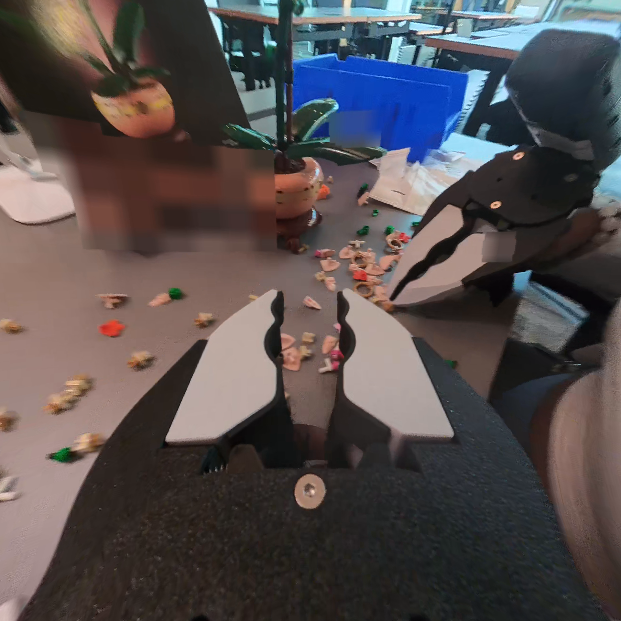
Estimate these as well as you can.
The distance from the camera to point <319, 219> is 31 centimeters.
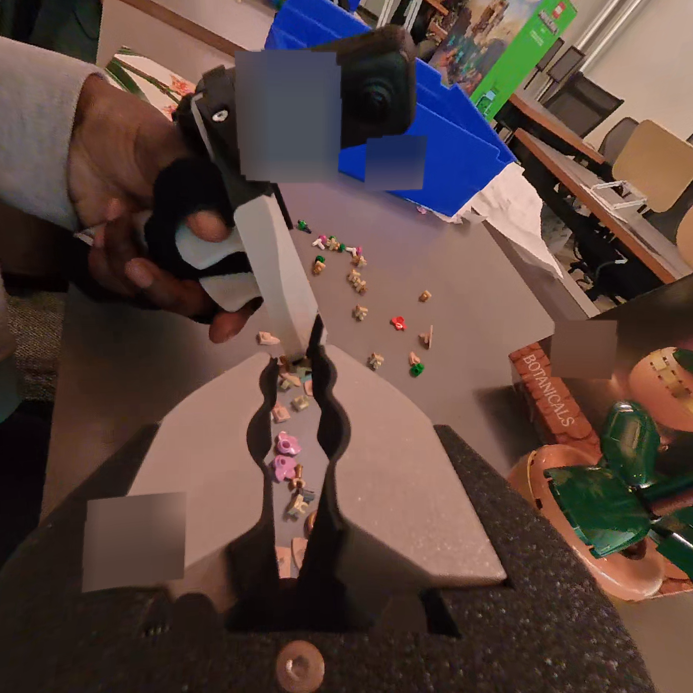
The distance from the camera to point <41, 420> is 29 centimeters.
